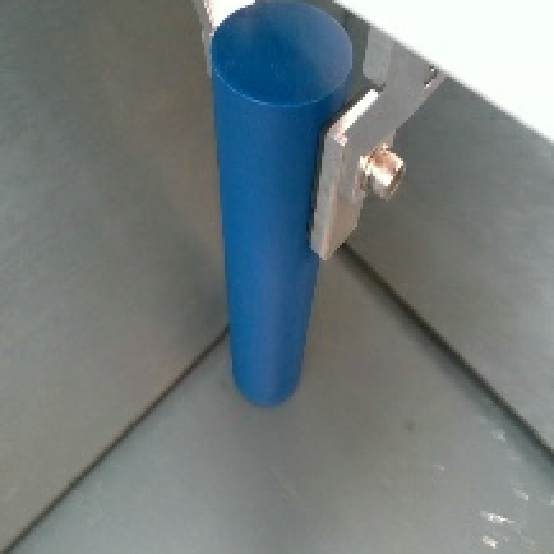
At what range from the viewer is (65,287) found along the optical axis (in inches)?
7.37

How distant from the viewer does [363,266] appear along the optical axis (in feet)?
0.870

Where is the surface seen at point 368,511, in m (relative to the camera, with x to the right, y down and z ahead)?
(0.045, 0.087, 0.200)

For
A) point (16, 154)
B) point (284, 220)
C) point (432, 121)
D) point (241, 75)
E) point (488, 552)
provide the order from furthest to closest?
point (432, 121)
point (488, 552)
point (16, 154)
point (284, 220)
point (241, 75)

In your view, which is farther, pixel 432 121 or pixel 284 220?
pixel 432 121

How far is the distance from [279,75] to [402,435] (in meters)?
0.163

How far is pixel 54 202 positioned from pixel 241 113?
0.117 meters

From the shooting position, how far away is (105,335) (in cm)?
19.9

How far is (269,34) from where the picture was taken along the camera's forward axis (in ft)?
0.402

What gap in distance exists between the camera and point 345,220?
13.5cm

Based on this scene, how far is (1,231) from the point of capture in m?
0.172

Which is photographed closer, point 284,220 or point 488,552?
point 284,220

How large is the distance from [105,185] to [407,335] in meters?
0.182

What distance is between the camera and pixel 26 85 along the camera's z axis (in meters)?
0.174

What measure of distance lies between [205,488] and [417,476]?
0.356 feet

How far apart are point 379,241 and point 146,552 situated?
0.600 feet

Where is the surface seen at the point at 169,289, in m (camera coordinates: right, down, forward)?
(-0.058, 0.005, 0.215)

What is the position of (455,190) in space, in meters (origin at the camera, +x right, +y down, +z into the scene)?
(0.102, -0.037, 0.231)

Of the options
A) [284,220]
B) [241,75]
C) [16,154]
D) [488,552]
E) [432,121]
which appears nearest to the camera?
[241,75]

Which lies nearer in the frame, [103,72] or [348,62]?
[348,62]

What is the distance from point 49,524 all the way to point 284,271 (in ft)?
0.502

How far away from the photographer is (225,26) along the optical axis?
0.124 m

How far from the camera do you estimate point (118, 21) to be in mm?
193
